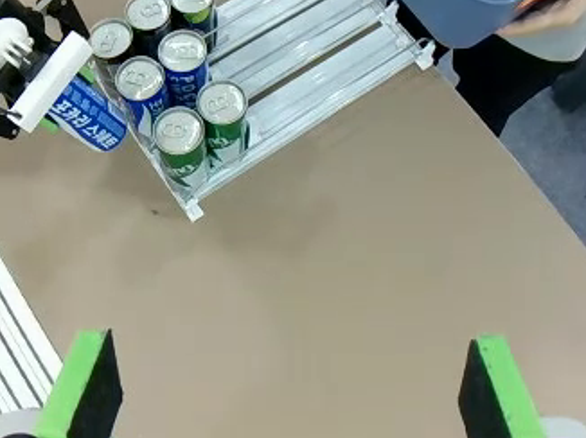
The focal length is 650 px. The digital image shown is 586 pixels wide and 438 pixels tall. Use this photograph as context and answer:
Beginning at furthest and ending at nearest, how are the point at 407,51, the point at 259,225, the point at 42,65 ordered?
the point at 407,51, the point at 259,225, the point at 42,65

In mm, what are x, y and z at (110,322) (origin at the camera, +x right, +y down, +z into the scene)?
(-209, 121, 720)

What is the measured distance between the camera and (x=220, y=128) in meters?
0.652

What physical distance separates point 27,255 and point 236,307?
0.850ft

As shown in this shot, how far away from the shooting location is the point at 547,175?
1789mm

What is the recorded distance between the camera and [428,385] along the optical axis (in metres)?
0.721

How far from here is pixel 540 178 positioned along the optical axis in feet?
5.846

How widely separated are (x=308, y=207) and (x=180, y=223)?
152mm

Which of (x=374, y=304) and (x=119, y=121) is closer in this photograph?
(x=119, y=121)

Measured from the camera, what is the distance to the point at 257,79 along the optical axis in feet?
2.641

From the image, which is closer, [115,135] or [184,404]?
[115,135]

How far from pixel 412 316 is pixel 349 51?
35.0 cm

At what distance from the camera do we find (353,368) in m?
0.722

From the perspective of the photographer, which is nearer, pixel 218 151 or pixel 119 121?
pixel 119 121

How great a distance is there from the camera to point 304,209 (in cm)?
76.8

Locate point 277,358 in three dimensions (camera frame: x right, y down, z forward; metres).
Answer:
(-0.017, 0.158, 0.720)

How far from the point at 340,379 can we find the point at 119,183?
34.9 centimetres

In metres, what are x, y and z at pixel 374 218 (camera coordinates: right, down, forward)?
(0.098, -0.001, 0.770)

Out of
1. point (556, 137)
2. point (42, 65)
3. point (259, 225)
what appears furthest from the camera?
point (556, 137)

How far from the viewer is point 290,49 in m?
0.819

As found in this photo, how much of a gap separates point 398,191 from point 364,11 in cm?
25.6

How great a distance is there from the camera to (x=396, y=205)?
776 millimetres

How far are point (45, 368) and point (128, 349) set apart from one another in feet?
0.643
